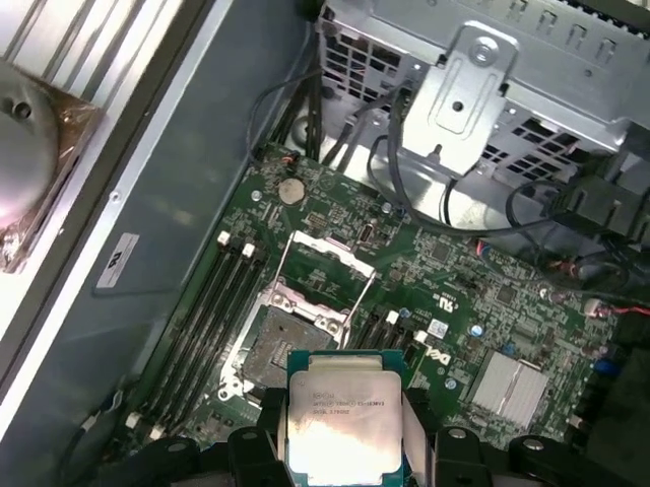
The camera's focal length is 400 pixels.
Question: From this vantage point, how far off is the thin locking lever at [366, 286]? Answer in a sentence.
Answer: Along the camera's viewing axis, the thin locking lever at [366, 286] is 30.4 centimetres out.

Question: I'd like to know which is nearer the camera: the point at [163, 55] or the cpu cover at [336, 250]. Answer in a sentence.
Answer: Of the point at [163, 55] and the cpu cover at [336, 250], nearest the camera position is the point at [163, 55].

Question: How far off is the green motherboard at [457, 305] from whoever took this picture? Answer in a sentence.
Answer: Along the camera's viewing axis, the green motherboard at [457, 305] is 30.3 centimetres out.

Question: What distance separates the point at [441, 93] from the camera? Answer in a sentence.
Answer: From the viewpoint of this photo, the point at [441, 93] is 23.3 centimetres away.

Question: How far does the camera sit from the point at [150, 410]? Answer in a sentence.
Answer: The point at [150, 410] sits 29.6 centimetres from the camera.

